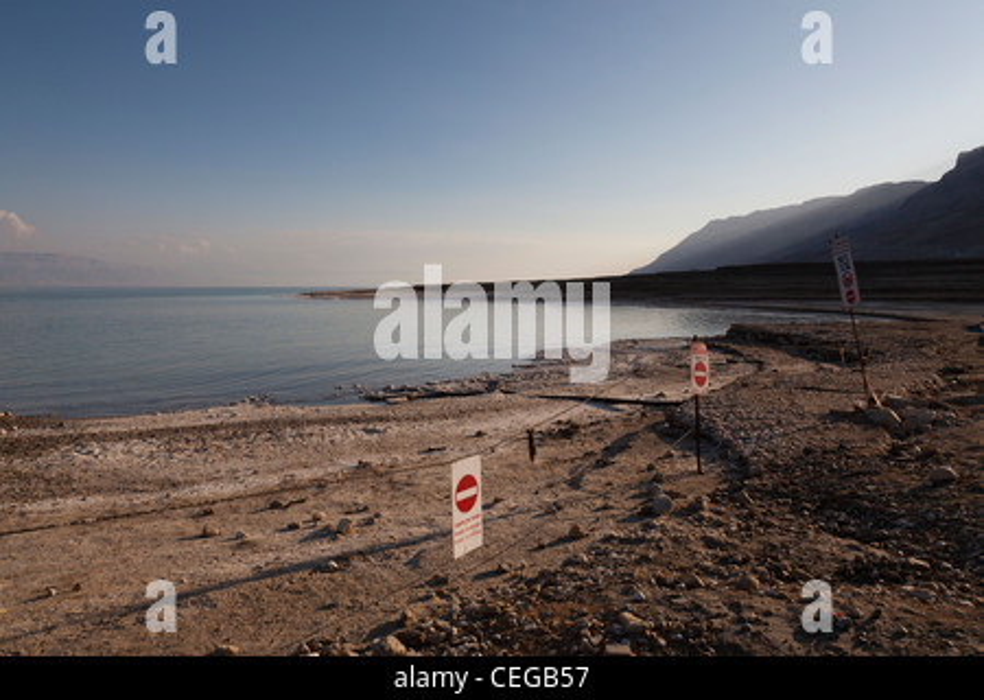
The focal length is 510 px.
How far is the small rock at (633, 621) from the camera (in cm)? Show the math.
Endpoints: (618, 614), (647, 631)
True span ≈ 31.3 cm
Apparent span = sqrt((647 - 618)^2 + (631 - 614)^2) = 34 px
Distance from the camera = focal length * true span / apparent span = 510 * 31.3 / 34 = 469.5 cm
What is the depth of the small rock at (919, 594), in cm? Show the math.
Endpoints: (902, 589), (935, 596)
True span ≈ 33.1 cm
Apparent span = sqrt((935 - 902)^2 + (596 - 589)^2) = 34 px
Distance from the camera = focal length * true span / apparent span = 510 * 33.1 / 34 = 496.5 cm
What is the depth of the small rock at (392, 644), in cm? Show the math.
Endpoints: (376, 646), (406, 647)
True span ≈ 27.3 cm
Apparent span = sqrt((406 - 376)^2 + (647 - 646)^2) = 30 px
Distance from the camera = focal length * true span / apparent span = 510 * 27.3 / 30 = 464.1 cm
